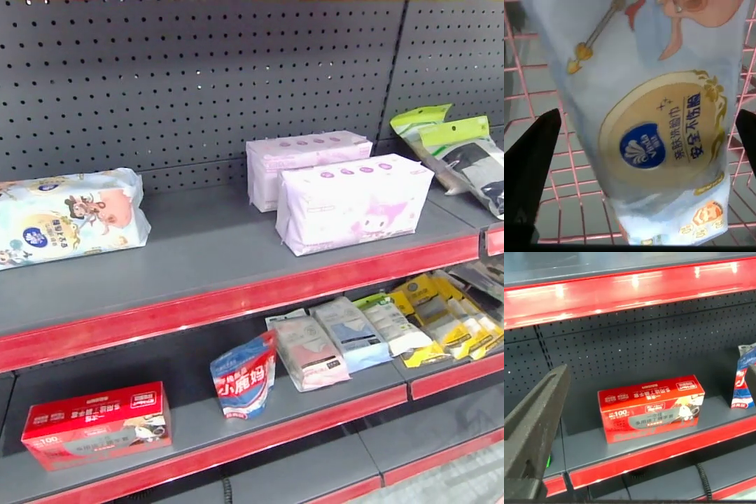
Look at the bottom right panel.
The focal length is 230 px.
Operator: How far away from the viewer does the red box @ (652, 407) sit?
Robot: It's about 0.516 metres away.
